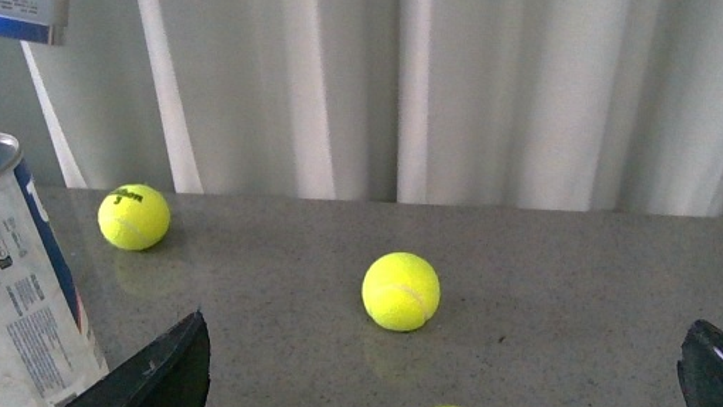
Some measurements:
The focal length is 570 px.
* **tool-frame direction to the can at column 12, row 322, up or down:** down
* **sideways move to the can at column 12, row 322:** left 0.23 meters
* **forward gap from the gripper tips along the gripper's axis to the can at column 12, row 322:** 0.17 meters
